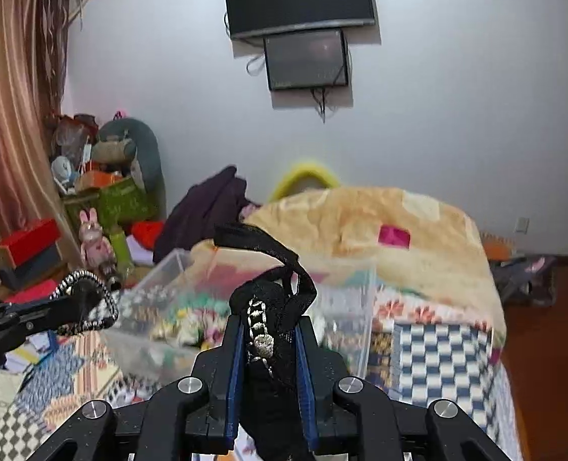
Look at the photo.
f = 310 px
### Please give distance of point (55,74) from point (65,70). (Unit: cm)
14.5 centimeters

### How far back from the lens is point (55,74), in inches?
60.5 inches

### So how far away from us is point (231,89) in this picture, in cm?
155.3 centimeters

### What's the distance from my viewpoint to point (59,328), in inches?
6.4 inches

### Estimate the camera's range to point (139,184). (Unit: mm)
1686 millimeters

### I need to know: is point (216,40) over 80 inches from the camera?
no

